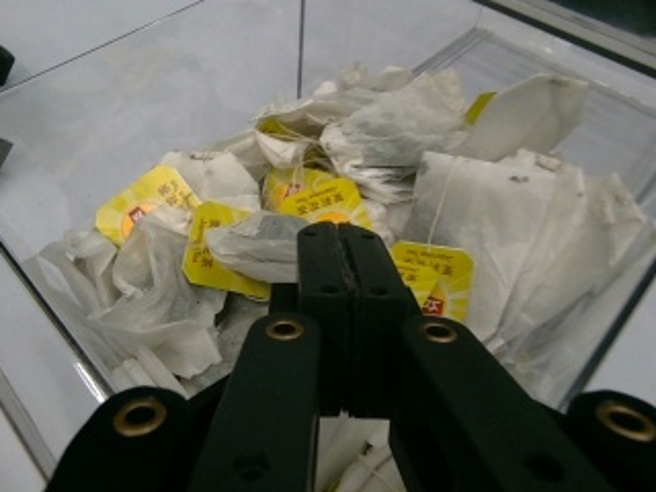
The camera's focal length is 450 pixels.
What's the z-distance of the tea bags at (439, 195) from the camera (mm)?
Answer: 144
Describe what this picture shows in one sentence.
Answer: A black gripper is held over a clear plastic container filled with white tea bags that have yellow tags.
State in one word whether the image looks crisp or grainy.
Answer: Grainy
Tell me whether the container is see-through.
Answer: Yes, the container has clear, see-through walls.
